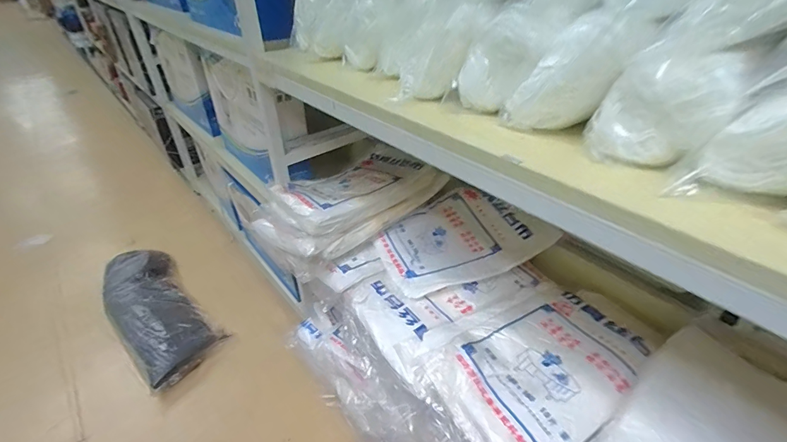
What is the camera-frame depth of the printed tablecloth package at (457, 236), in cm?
76.1
